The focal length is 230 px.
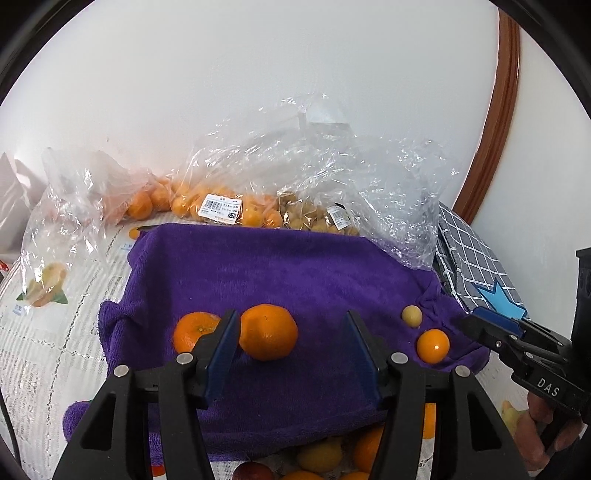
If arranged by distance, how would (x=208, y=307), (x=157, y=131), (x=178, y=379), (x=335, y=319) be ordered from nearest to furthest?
(x=178, y=379), (x=208, y=307), (x=335, y=319), (x=157, y=131)

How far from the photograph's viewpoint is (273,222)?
1.035 ft

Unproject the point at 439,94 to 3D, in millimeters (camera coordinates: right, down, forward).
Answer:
(334, -365, 332)

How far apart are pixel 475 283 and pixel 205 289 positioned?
16.31 inches

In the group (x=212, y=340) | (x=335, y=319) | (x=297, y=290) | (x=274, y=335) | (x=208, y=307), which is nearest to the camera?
(x=212, y=340)

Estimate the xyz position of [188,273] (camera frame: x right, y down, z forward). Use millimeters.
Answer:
(-102, 17, 206)

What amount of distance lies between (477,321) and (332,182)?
27.0cm

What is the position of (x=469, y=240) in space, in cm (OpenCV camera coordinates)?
(37.0, -3.3, 36.9)

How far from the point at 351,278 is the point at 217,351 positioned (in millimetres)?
208

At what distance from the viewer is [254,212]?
11.78 inches

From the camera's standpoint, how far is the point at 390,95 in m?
0.333

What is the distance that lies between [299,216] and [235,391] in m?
0.253

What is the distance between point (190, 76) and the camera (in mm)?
250

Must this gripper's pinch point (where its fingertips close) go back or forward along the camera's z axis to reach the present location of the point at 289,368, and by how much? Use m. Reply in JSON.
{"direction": "forward", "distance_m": 0.024}

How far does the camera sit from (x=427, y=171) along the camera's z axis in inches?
9.22

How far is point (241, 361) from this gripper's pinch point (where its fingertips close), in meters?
0.059

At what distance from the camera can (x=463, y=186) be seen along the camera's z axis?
505 millimetres

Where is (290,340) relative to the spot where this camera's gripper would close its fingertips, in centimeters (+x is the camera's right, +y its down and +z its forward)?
(-0.1, 2.3, 1.6)

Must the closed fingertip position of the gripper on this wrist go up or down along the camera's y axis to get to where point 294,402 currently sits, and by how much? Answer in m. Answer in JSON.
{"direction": "down", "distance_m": 0.065}

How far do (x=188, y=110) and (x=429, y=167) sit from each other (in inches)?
14.48

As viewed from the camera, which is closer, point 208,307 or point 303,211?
point 208,307

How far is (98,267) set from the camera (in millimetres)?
181

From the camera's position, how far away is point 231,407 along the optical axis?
119 millimetres

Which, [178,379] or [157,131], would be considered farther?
[157,131]

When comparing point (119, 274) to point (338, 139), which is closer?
point (119, 274)

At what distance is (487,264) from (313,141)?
1.398 ft

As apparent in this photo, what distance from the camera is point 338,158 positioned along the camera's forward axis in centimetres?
32.6
